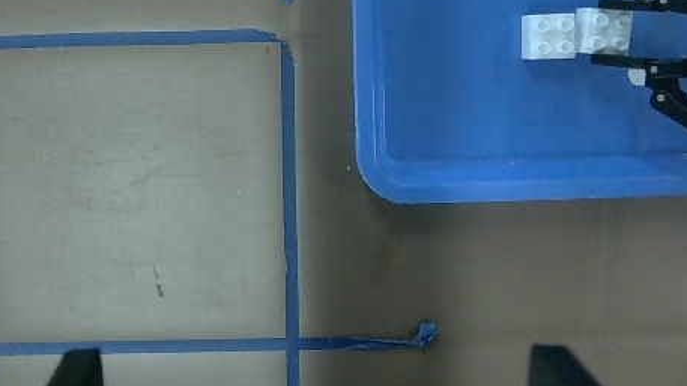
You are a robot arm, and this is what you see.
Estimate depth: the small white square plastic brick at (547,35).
0.50 m

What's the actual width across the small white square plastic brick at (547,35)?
0.04 m

